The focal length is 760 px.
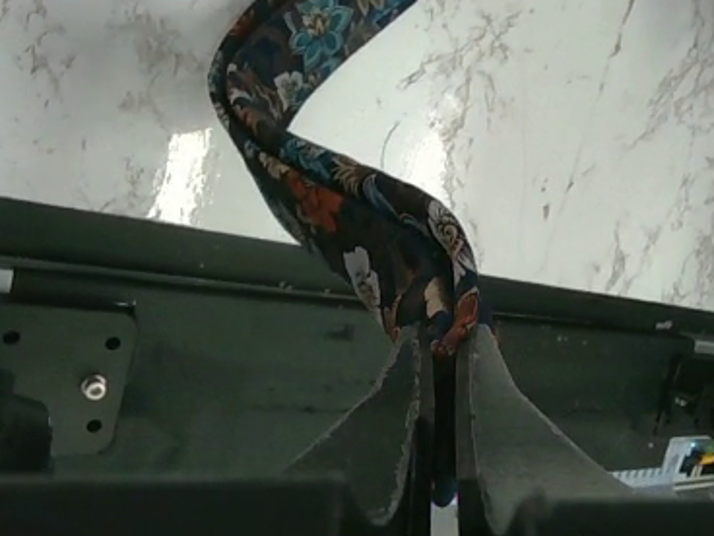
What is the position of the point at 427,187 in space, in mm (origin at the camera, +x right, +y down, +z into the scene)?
(40, -45, 419)

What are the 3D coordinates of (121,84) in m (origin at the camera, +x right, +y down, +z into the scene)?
(-0.098, -0.077, 0.330)

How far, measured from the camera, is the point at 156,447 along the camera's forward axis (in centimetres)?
38.8

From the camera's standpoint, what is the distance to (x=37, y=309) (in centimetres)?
33.5

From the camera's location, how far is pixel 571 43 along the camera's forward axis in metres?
0.433

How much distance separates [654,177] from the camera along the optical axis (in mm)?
504

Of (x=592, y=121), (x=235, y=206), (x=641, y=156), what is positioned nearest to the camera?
(x=235, y=206)

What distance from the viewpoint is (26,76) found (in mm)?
314

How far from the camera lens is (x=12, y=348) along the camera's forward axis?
33.7cm

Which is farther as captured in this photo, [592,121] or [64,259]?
[592,121]

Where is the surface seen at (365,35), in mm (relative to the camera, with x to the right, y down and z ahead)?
(5, -111, 364)

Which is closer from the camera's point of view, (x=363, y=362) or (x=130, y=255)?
(x=130, y=255)

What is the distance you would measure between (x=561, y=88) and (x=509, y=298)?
13.4 cm

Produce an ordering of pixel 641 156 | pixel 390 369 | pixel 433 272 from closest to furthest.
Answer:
1. pixel 390 369
2. pixel 433 272
3. pixel 641 156

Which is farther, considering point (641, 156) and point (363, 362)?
point (641, 156)

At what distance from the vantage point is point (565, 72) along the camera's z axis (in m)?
0.438

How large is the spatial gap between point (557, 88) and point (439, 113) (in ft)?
0.276

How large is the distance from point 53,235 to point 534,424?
0.957 feet

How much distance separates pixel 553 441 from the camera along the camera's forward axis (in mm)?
86

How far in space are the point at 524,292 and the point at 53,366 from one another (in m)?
0.274

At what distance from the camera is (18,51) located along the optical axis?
310 millimetres

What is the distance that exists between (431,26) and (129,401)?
0.775 ft

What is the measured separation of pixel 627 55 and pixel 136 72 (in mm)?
295
